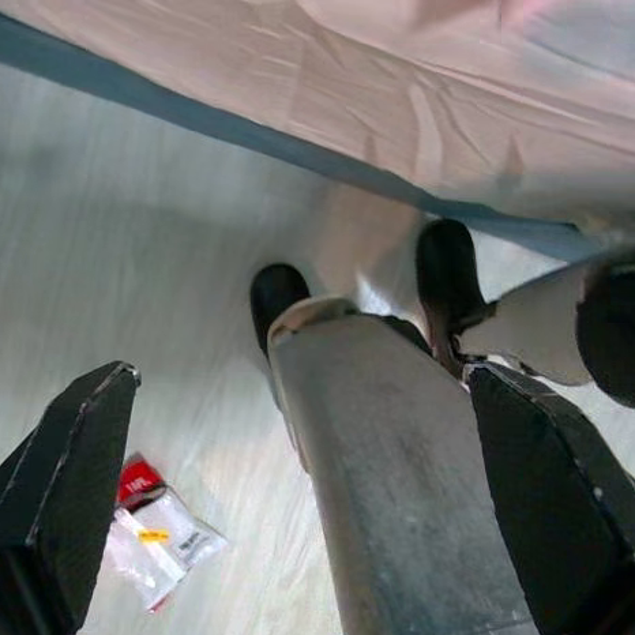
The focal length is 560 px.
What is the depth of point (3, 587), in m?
0.067
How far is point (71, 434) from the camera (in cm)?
8.0
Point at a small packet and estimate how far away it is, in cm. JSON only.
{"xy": [157, 541], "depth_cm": 67.1}
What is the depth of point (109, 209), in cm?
60.5
